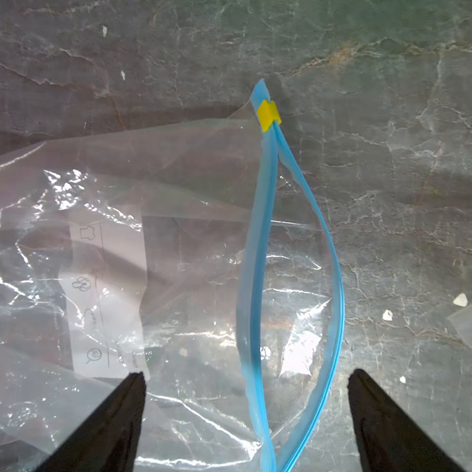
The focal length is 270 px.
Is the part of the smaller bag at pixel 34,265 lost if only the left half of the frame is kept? no
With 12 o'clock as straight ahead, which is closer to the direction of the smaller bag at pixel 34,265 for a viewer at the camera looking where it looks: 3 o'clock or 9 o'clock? 9 o'clock
